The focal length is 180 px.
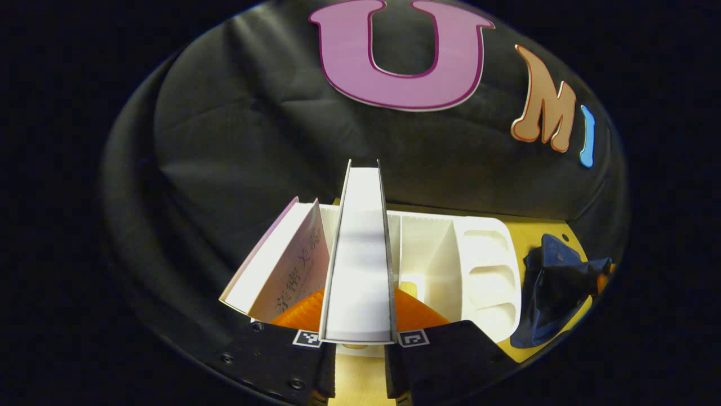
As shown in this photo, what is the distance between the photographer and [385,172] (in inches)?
16.04

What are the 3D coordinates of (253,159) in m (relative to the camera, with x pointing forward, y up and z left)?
(0.349, 0.122, 0.245)

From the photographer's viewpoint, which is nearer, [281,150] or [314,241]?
[314,241]

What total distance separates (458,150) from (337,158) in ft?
0.889

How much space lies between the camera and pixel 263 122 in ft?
1.021

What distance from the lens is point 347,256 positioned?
115 mm

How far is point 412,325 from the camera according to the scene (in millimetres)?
75

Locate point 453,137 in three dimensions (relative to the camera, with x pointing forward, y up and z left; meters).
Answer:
(0.289, 0.148, -0.177)

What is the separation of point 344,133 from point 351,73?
0.148 m

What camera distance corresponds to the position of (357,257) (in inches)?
4.49

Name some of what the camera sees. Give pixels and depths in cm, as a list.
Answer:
- book (360, 254): 11.7 cm
- bookshelf (484, 265): 19.7 cm

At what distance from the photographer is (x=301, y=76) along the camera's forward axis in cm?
24.5

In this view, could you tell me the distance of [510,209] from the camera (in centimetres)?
40.5

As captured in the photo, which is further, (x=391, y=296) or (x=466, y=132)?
(x=466, y=132)

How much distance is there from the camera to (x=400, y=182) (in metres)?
0.423

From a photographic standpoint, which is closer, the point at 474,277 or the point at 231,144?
the point at 474,277

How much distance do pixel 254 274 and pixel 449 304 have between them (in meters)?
0.245

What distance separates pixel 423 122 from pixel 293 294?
347 millimetres
